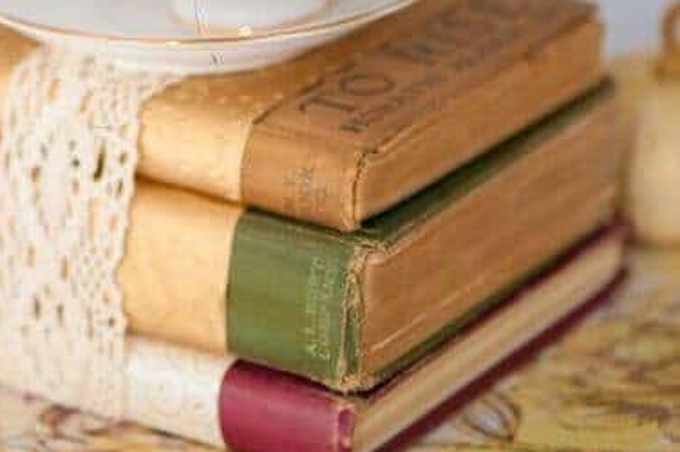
How far does the camera sit from the white saucer at (131,2)? Approximately 82.0 centimeters.
Camera-to-brown hardcover book at (272,114) range? Approximately 78.2 centimeters.
What is the true 3D distance from the vintage book at (228,244) to the brown hardcover book at (272,114)? Approximately 3.6 centimeters.
